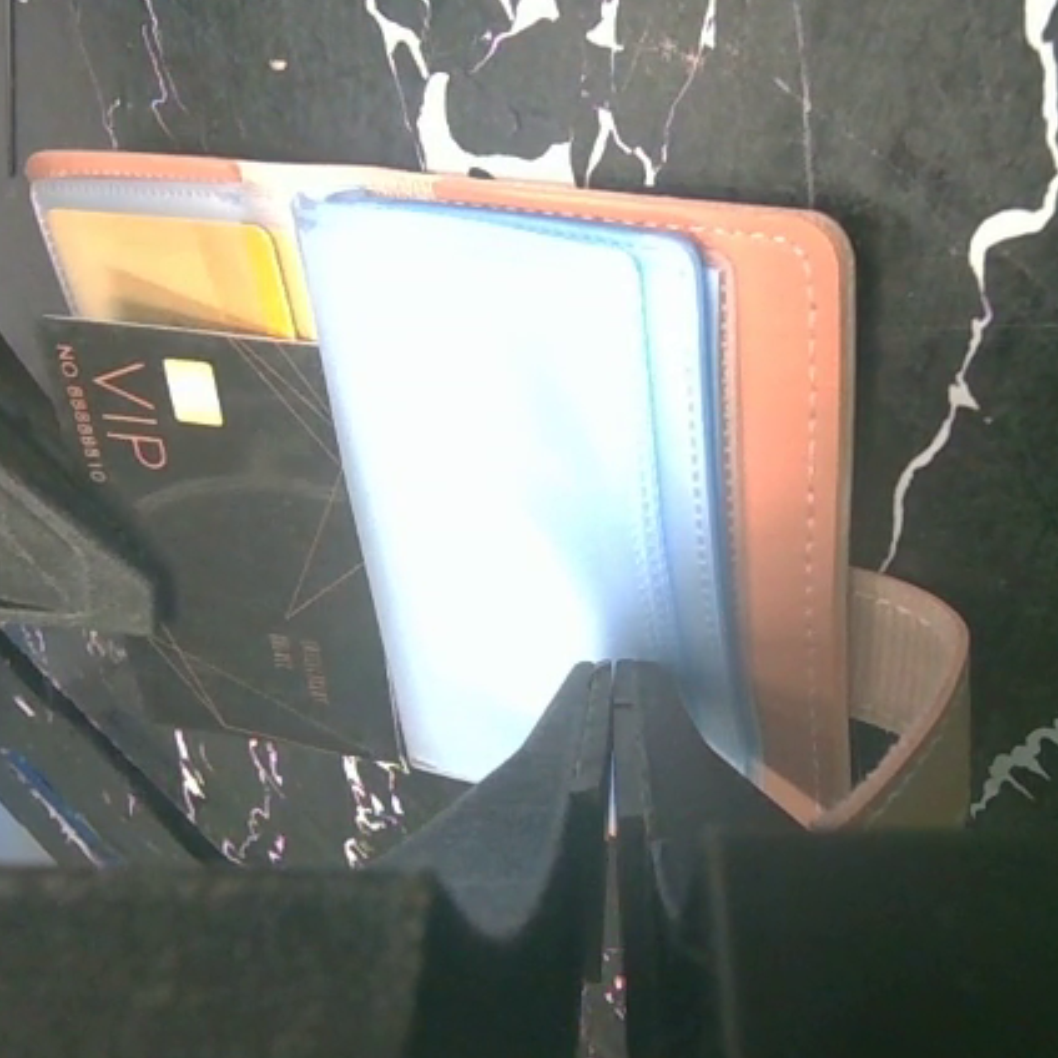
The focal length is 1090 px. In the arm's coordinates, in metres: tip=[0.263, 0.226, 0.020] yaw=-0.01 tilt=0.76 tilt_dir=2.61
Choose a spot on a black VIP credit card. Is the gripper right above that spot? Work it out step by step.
Black VIP credit card: at (195, 407)
Where the gripper would land: (657, 648)
Gap right in the image ~ -0.078 m
Gap up in the image ~ 0.023 m
Image right, in the arm's axes = (cos(yaw), sin(yaw)) = (cos(-0.01), sin(-0.01)) = (1.000, -0.010)
Image up, in the arm's axes = (-sin(yaw), cos(yaw)) = (0.010, 1.000)
Move = gap right * image right + gap up * image up = -0.078 * (1.000, -0.010) + 0.023 * (0.010, 1.000) = (-0.078, 0.024) m
New position = tip + move = (0.263, 0.226) + (-0.078, 0.024) = (0.185, 0.250) m
Distance to move = sqrt((-0.078)**2 + 0.024**2) = 0.082 m
Lined up (within 0.02 m)? 0.082 >= 0.02, so no
